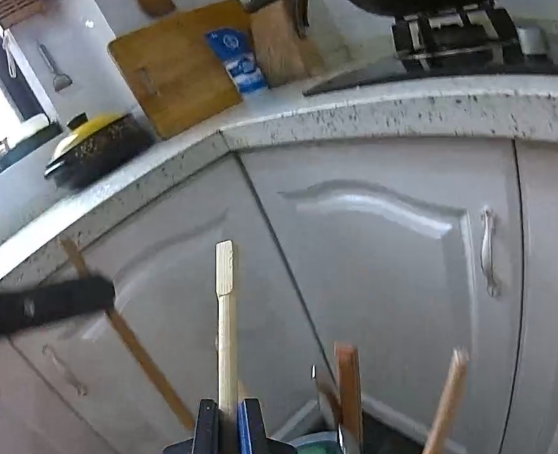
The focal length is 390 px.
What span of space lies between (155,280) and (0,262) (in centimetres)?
28.2

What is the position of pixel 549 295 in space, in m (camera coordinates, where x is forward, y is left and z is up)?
(0.342, -0.298, -0.053)

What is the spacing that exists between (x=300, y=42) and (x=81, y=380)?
84.1 cm

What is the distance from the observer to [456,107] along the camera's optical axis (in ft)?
1.02

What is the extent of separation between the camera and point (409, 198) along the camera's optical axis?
17.39 inches

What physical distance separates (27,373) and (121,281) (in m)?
0.20

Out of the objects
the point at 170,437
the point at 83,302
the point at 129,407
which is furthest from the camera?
the point at 170,437

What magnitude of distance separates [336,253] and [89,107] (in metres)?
0.81

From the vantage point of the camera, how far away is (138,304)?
1.856 ft

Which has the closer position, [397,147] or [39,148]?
[397,147]

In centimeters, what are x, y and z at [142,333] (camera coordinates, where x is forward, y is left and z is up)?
(57.1, 21.8, -16.5)

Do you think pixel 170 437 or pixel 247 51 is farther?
pixel 247 51

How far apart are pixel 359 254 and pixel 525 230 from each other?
0.878 ft

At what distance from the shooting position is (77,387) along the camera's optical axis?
0.50 m

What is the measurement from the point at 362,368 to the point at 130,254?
1.684 feet

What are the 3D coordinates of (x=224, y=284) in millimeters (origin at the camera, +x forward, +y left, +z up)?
(137, 20, -21)

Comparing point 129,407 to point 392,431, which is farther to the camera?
point 392,431

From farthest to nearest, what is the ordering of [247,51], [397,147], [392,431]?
1. [247,51]
2. [392,431]
3. [397,147]

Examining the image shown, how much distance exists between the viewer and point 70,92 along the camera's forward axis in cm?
93.4

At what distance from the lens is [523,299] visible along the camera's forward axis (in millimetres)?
374

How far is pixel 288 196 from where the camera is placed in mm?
618

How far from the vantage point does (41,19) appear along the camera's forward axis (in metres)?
0.84

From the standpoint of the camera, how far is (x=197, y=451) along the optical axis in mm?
81
